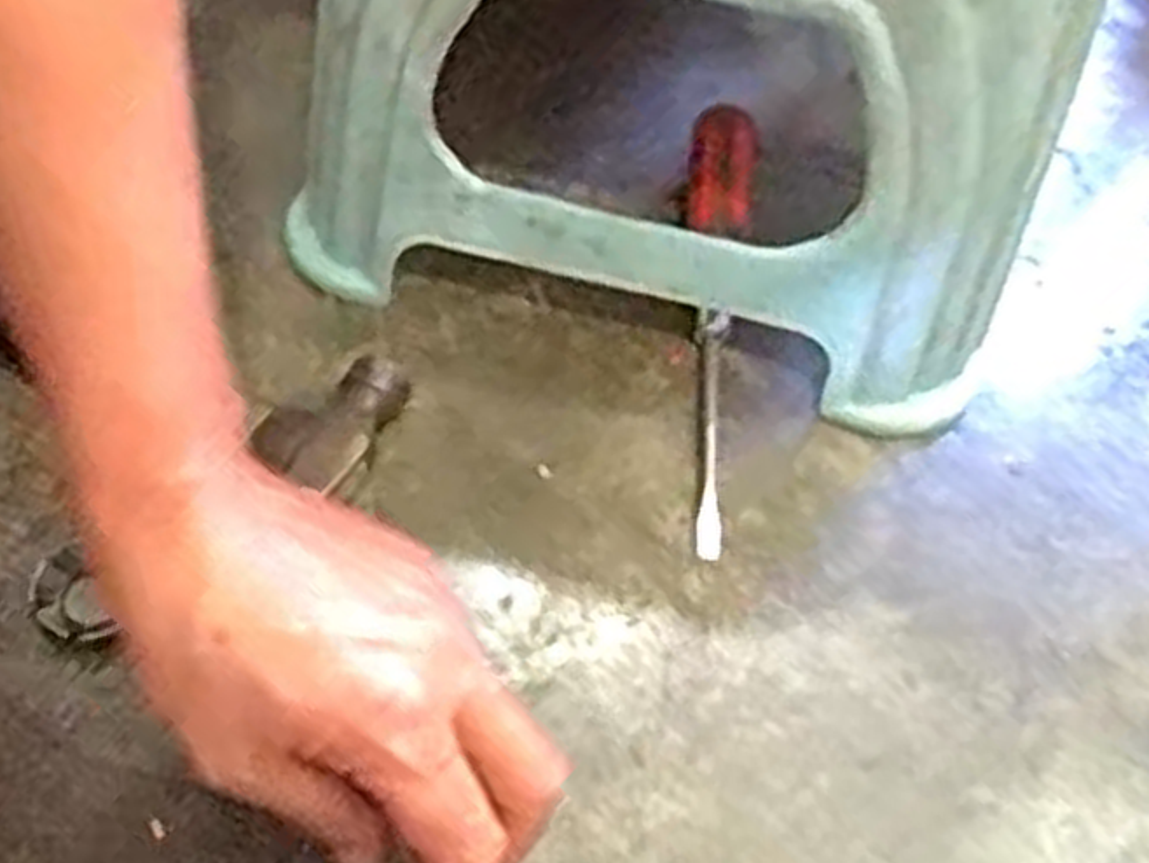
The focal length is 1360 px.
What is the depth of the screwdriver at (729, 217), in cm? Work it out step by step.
Edges: (737, 107), (694, 553)
Real span parallel to the image plane ≈ 17.3 cm
Span in pixels = √((737 - 694)² + (553 - 107)²) = 448 px
Depth = focal length · real span / span in pixels = 1360 · 17.3 / 448 = 52.5 cm
